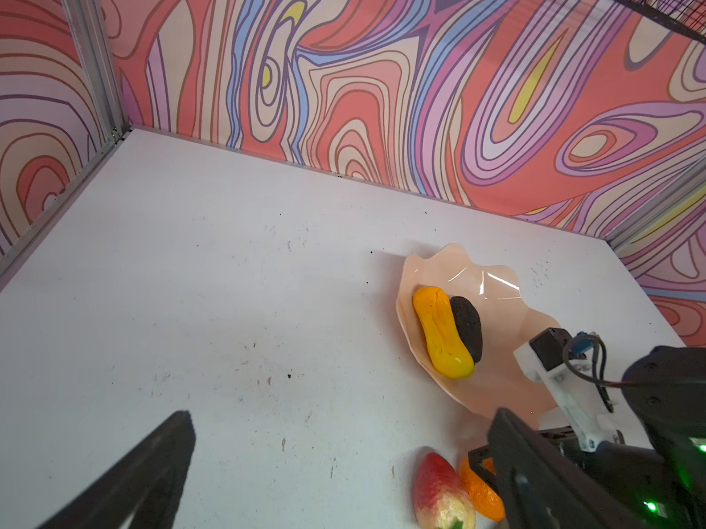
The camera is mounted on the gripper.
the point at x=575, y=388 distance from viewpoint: 273 millimeters
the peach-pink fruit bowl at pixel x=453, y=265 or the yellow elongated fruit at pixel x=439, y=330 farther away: The peach-pink fruit bowl
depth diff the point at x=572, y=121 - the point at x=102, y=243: 244 millimeters
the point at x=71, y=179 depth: 472 millimeters
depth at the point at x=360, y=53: 510 millimeters
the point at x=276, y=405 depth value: 330 millimeters
